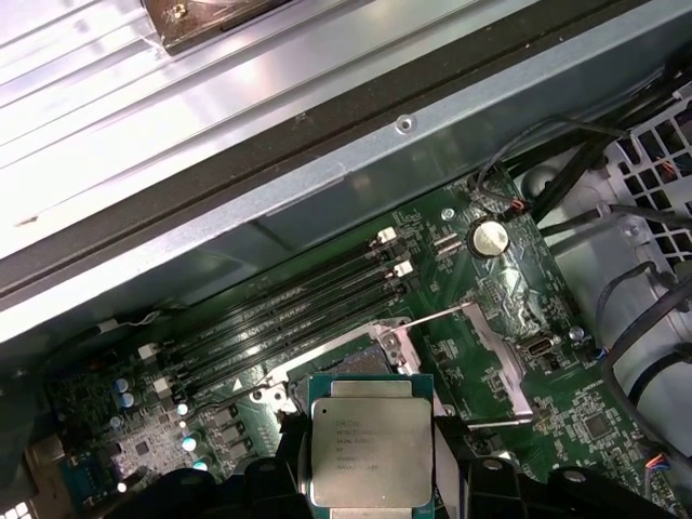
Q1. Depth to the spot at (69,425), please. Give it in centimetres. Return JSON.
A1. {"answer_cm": 24.1}

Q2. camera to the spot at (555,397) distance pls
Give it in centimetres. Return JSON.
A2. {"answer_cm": 24.3}

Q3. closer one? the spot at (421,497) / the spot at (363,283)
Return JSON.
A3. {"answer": "spot at (421,497)"}

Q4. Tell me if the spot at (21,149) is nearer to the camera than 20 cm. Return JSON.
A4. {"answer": false}

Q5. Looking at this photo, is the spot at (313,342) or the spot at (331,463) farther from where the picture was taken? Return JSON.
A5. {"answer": "spot at (313,342)"}

